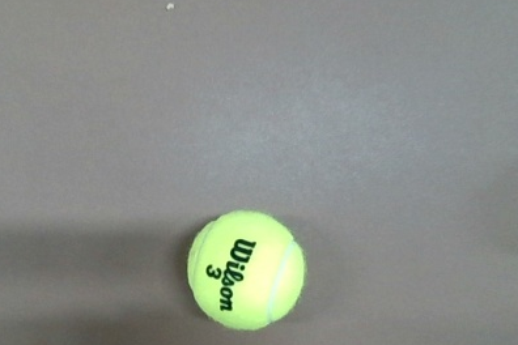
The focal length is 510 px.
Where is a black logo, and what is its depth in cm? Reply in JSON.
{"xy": [228, 276], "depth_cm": 27.1}
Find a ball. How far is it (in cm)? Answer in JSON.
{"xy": [245, 256], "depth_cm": 27.2}
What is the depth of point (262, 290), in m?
0.271
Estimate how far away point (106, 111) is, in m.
0.325
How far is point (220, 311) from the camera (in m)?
0.277
